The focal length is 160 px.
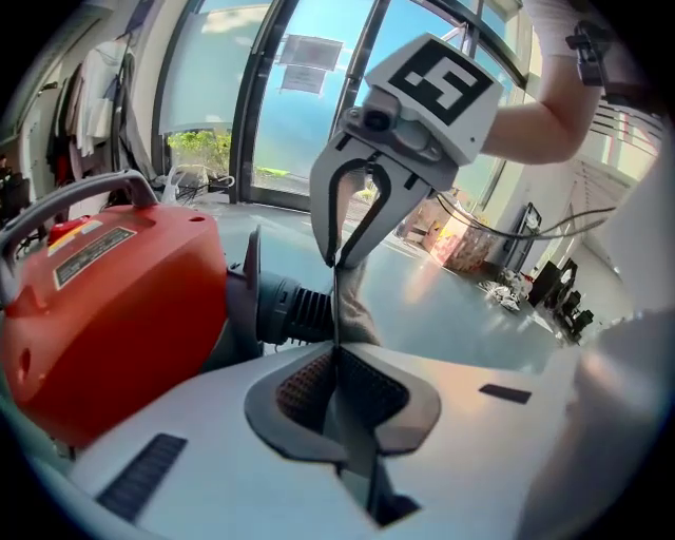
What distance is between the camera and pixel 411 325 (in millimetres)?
707

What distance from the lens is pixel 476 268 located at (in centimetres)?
145.1

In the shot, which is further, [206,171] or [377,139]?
[206,171]

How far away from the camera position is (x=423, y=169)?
97 millimetres

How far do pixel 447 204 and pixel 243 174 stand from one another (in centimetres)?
189.3

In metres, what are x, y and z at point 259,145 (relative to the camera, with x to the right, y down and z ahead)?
(-0.611, -1.000, 1.024)

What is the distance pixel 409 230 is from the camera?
5.005ft

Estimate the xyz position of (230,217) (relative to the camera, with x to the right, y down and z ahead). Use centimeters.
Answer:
(-76.7, -37.3, 101.1)

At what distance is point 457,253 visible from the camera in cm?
127.4

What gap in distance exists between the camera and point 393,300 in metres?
0.812

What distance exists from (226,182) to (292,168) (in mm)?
610

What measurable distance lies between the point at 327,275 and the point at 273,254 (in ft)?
1.028

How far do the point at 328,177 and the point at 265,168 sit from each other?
55.82 inches

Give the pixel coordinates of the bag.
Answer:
(359, 307)

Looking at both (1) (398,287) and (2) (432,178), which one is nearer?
(2) (432,178)

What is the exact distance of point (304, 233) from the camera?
1095 mm

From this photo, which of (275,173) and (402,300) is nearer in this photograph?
(402,300)

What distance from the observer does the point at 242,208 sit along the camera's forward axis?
3.852 ft
